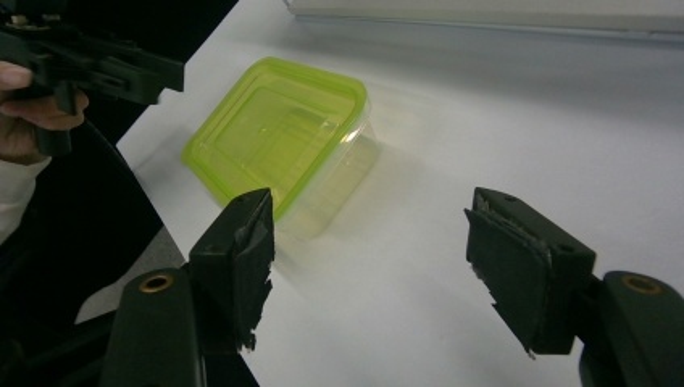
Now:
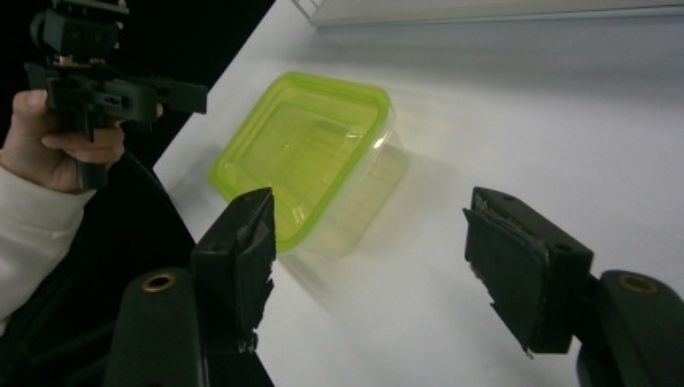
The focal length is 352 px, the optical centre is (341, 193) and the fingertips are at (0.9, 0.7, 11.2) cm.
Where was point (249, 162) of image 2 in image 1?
[223, 143]
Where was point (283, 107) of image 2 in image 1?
[260, 91]
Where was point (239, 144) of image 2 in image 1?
[214, 125]
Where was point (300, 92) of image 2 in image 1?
[278, 78]
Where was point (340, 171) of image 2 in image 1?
[315, 158]
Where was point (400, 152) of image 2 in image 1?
[373, 142]
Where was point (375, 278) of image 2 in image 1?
[344, 258]
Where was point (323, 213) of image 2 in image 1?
[297, 197]
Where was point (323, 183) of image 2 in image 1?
[298, 168]
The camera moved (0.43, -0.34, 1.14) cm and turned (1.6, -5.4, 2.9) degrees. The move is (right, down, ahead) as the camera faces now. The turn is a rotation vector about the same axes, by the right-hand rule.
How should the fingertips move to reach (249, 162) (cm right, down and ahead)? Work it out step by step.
Match in image 1: (223, 143)
Lens distortion: small
With the camera's turn undone = (223, 143) rotated by (-1.6, 5.4, -2.9) degrees = (257, 159)
Shift in x = 257 - 249 = 8 px, too small to triangulate
Depth ≈ 27.2 cm
Right of the camera = (x - centre x) × depth / focal length = (249 - 341) × 27.2 / 352 = -7.1 cm
Down from the camera = (y - centre y) × depth / focal length = (162 - 193) × 27.2 / 352 = -2.4 cm
From the fingertips = (right, down, depth) - fingertips = (-7.1, -2.4, 27.2) - (0.9, 0.7, 11.2) = (-8.0, -3.1, 16.0) cm
Would closing now pinch that exact spot? no
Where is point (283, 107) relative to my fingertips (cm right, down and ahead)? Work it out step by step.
Match in image 1: (260, 91)
Lens distortion: small
With the camera's turn undone = (260, 91) rotated by (-1.6, 5.4, -2.9) degrees = (290, 107)
Shift in x = 290 - 283 = 7 px, too small to triangulate
Depth ≈ 27.4 cm
Right of the camera = (x - centre x) × depth / focal length = (283 - 341) × 27.4 / 352 = -4.5 cm
Down from the camera = (y - centre y) × depth / focal length = (107 - 193) × 27.4 / 352 = -6.7 cm
From the fingertips = (right, down, depth) - fingertips = (-4.5, -6.7, 27.4) - (0.9, 0.7, 11.2) = (-5.4, -7.4, 16.2) cm
Would closing now pinch that exact spot? no
